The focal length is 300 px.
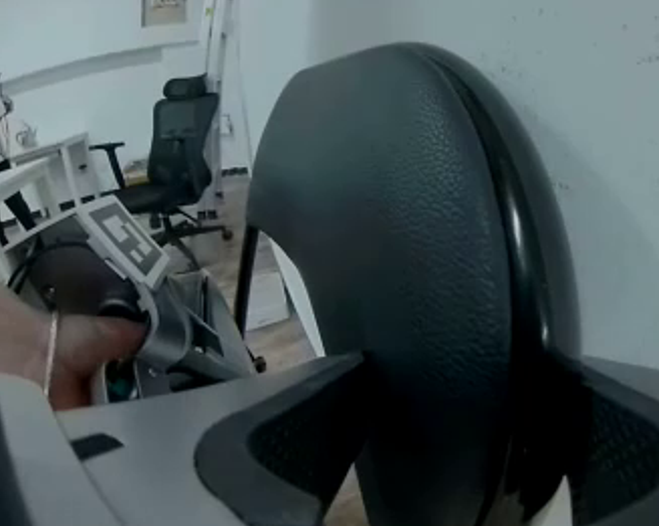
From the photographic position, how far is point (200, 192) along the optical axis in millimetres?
1873

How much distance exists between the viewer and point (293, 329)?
1.319 meters

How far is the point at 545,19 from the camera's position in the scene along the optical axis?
0.063m

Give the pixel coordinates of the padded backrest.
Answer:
(402, 289)

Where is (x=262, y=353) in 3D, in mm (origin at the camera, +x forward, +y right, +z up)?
(1240, -262, -346)

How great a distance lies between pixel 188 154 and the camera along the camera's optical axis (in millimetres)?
1855

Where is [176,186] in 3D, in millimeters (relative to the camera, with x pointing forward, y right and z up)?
(1783, -902, 404)

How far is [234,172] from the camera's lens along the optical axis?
10.660ft

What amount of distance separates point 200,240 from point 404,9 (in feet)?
7.259

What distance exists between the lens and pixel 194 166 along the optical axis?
185.5 cm

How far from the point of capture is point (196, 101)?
1.893 m

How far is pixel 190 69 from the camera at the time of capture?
2.862 meters
